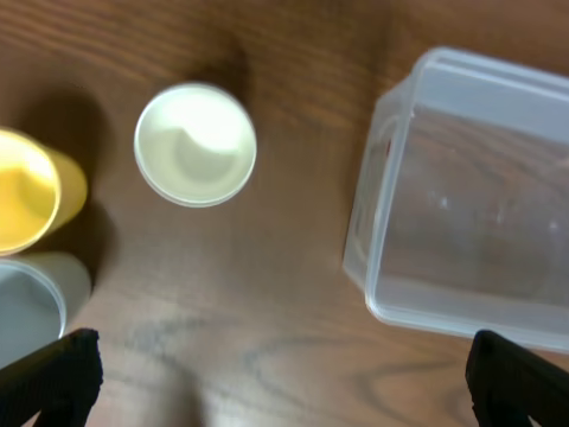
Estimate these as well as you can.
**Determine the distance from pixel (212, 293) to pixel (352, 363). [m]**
0.149 m.

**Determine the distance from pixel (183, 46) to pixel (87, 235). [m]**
0.178 m.

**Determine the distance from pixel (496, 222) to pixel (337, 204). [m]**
0.159 m.

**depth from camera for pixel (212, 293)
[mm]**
341 mm.

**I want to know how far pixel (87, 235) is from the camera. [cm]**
32.1 cm.

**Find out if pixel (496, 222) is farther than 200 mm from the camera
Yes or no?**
Yes.

